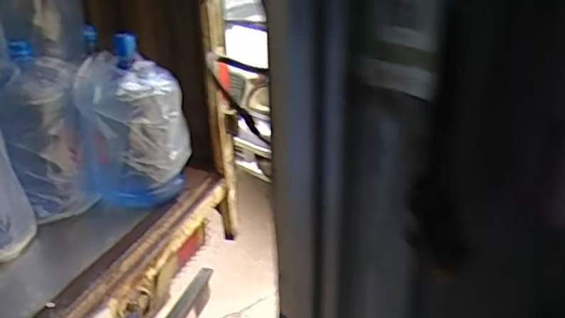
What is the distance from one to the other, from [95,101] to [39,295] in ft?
1.765

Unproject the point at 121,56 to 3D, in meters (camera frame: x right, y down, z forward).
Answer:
(-0.478, -0.304, 1.589)

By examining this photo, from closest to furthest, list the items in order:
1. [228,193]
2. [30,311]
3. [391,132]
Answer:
[391,132] < [30,311] < [228,193]

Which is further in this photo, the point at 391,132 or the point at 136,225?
the point at 136,225

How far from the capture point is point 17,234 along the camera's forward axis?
138.6cm

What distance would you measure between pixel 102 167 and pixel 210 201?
355 millimetres

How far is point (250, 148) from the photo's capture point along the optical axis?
292.0cm

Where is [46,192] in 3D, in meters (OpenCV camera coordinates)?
(-0.671, 0.094, 1.525)

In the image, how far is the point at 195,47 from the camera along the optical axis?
5.515ft

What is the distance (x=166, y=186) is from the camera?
5.489 feet

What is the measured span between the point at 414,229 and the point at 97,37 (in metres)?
1.447

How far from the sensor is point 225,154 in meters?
1.816

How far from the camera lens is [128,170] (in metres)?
1.626

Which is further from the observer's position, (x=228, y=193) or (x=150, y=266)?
(x=228, y=193)

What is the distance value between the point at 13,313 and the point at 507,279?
111.8 cm

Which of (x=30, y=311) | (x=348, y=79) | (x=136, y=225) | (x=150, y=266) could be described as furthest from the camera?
(x=136, y=225)

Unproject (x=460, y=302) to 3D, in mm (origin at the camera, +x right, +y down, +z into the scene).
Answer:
(208, 168, 627)

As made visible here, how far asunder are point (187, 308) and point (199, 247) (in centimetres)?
30.2

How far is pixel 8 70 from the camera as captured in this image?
4.900 ft

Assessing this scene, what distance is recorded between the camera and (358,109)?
0.629 m

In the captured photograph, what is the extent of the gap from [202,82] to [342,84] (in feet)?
3.771

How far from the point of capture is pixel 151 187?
64.61 inches

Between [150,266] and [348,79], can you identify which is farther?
[150,266]
